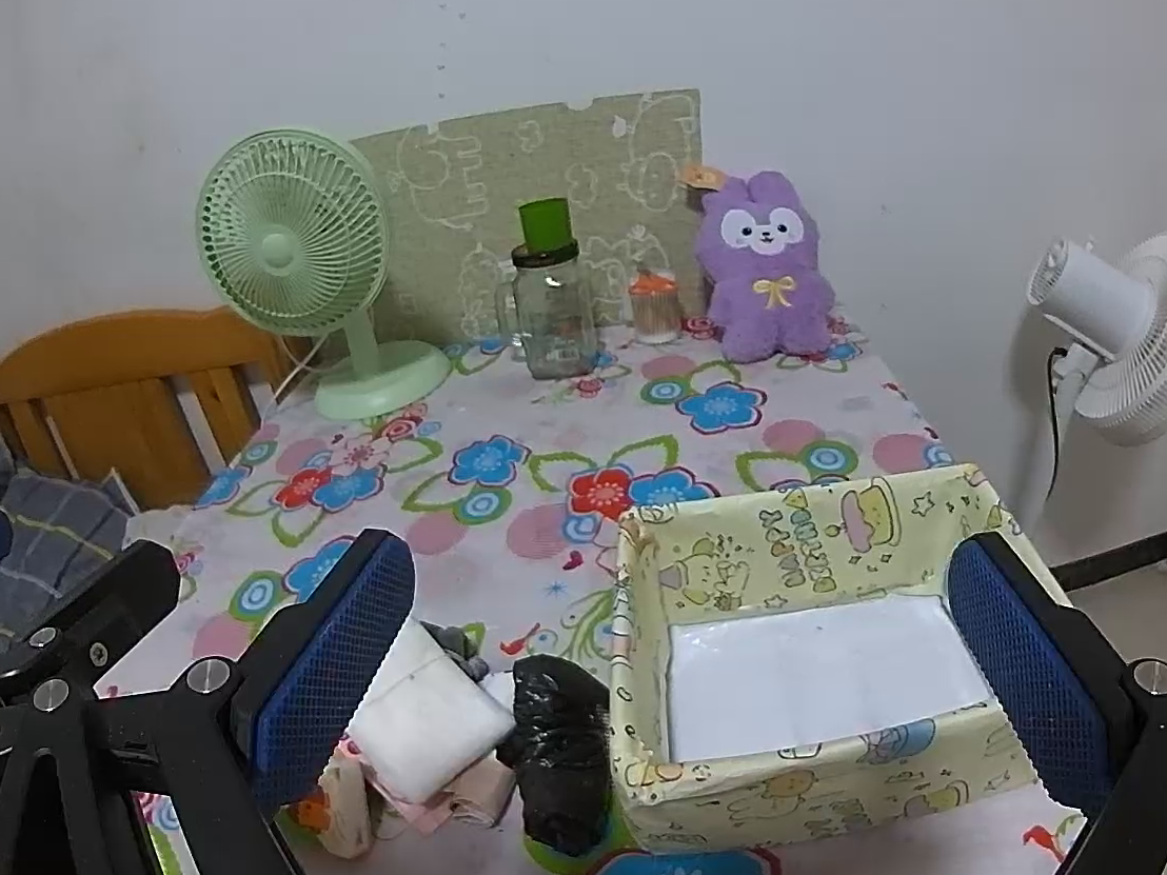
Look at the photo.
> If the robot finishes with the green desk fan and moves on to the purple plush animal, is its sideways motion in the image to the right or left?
right
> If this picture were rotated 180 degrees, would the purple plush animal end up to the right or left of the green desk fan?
left
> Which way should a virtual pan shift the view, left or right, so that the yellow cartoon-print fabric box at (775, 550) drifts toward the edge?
left
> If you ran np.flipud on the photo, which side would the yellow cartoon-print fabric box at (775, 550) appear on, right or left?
right
